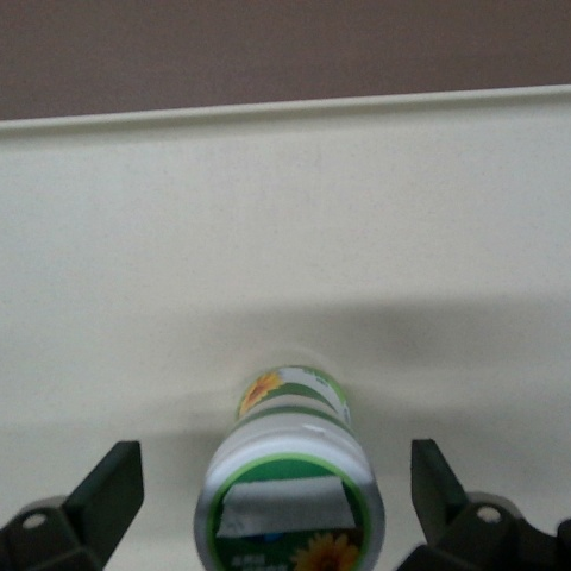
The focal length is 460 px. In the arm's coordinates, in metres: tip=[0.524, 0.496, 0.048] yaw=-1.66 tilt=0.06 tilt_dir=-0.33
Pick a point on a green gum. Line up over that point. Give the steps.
Green gum: at (288, 494)
Going straight down, the gripper lands at: (278, 443)
Gap right in the image ≈ 0.004 m
Gap up in the image ≈ 0.000 m
Image right, in the arm's axes = (cos(yaw), sin(yaw)) = (cos(-1.66), sin(-1.66)) = (-0.089, -0.996)
Image up, in the arm's axes = (-sin(yaw), cos(yaw)) = (0.996, -0.089)
Move = gap right * image right + gap up * image up = 0.004 * (-0.089, -0.996) + 0.000 * (0.996, -0.089) = (0.000, -0.004) m
Goal = tip + move = (0.524, 0.496) + (0.000, -0.004) = (0.524, 0.492) m
Length of the move = sqrt(0.000^2 + (-0.004)^2) = 0.004 m
Lined up to begin with (within 0.02 m)? 0.004 < 0.02, so yes
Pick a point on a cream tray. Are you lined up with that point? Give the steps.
Cream tray: at (278, 214)
Going straight down, the gripper lands at: (278, 443)
Gap right in the image ≈ -0.001 m
Gap up in the image ≈ 0.081 m
Image right, in the arm's axes = (cos(yaw), sin(yaw)) = (cos(-1.66), sin(-1.66)) = (-0.089, -0.996)
Image up, in the arm's axes = (-sin(yaw), cos(yaw)) = (0.996, -0.089)
Move = gap right * image right + gap up * image up = -0.001 * (-0.089, -0.996) + 0.081 * (0.996, -0.089) = (0.081, -0.006) m
Goal = tip + move = (0.524, 0.496) + (0.081, -0.006) = (0.605, 0.490) m
Length of the move = sqrt(0.081^2 + (-0.006)^2) = 0.081 m
Lined up (within 0.02 m)? 0.081 >= 0.02, so no
